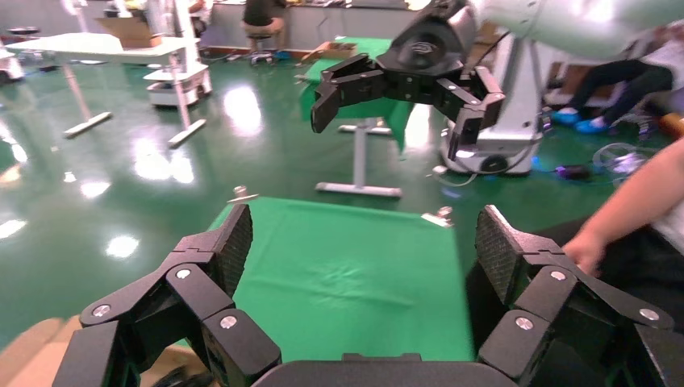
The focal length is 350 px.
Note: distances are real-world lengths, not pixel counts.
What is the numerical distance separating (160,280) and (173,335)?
1.7cm

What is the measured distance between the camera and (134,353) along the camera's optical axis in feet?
0.307

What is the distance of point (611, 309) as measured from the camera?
0.094 metres

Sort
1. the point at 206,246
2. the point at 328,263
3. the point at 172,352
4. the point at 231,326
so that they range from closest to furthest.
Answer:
the point at 231,326, the point at 206,246, the point at 172,352, the point at 328,263

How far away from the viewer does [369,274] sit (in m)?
0.736

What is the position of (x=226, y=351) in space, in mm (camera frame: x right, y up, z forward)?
(-26, -34, 78)

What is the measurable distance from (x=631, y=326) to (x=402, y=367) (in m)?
0.064

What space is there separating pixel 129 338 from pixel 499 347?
92 mm

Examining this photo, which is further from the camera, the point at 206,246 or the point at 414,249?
the point at 414,249

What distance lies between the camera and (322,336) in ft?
2.010

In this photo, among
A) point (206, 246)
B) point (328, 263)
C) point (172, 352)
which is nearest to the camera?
point (206, 246)

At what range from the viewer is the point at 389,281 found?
2.367ft

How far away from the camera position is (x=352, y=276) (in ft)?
2.401

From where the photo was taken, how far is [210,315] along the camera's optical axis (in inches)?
3.45

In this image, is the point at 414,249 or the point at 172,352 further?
the point at 414,249

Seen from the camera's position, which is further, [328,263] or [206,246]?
[328,263]

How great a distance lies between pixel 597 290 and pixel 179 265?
0.409ft

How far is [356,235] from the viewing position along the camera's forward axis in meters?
0.837

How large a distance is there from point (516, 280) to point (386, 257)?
0.668 meters

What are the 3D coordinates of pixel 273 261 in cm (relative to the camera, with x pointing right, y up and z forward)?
(-15.1, -13.8, 75.8)

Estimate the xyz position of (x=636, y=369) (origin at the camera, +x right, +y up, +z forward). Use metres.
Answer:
(0.070, -0.041, 0.083)

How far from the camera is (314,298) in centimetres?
68.2

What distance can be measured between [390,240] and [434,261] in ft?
0.364
